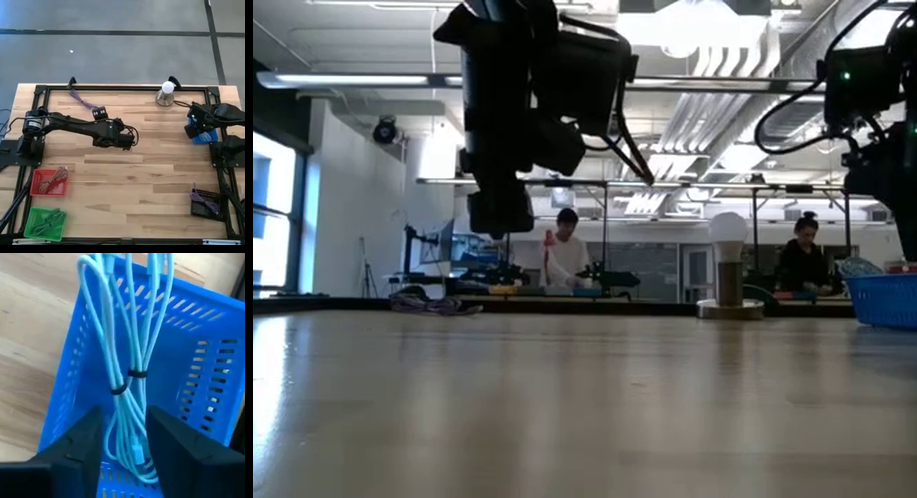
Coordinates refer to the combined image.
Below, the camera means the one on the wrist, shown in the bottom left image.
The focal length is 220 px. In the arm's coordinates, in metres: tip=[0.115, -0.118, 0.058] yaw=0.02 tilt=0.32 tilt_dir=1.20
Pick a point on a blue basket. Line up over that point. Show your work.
Blue basket: pixel (224, 368)
Where the gripper would land: (107, 393)
Offset right in the image ~ 0.081 m
Offset up in the image ~ 0.020 m
Image right, in the arm's axes = (cos(yaw), sin(yaw)) = (cos(0.02), sin(0.02)) = (1.000, 0.020)
Image up, in the arm's axes = (-sin(yaw), cos(yaw)) = (-0.020, 1.000)
Move = offset right * image right + offset up * image up = 0.081 * (1.000, 0.020) + 0.020 * (-0.020, 1.000) = (0.081, 0.022) m
Target = tip + move = (0.115, -0.118) + (0.081, 0.022) = (0.196, -0.096) m
Length of the move = sqrt(0.081**2 + 0.022**2) = 0.084 m
Lined up to begin with (within 0.02 m)? 0.084 >= 0.02, so no
